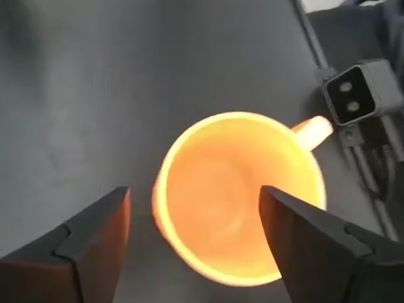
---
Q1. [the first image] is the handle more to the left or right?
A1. Right

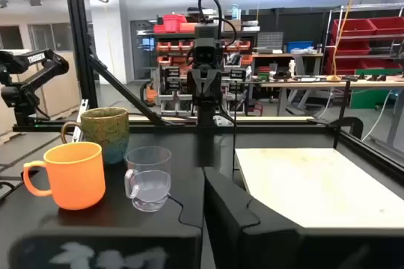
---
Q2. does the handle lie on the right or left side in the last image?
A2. Left

